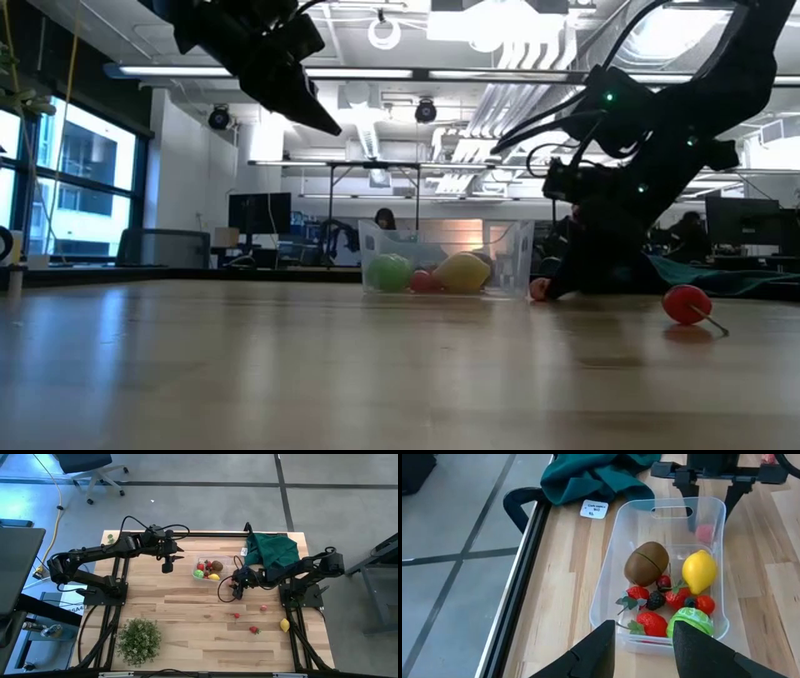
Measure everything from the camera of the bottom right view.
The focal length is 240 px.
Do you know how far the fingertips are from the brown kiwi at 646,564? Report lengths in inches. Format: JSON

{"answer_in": 8}

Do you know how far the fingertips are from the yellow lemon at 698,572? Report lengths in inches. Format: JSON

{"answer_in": 8}

